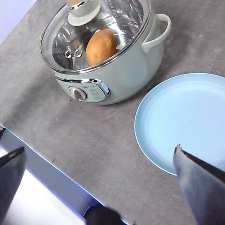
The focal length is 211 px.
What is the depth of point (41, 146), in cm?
51.1
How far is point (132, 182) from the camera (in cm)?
38.4
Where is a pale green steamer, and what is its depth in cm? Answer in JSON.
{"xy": [125, 70], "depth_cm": 38.2}
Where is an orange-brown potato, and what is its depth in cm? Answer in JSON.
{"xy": [100, 46], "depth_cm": 43.6}
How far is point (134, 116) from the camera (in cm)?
44.6
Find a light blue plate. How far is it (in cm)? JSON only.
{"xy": [193, 119], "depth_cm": 38.7}
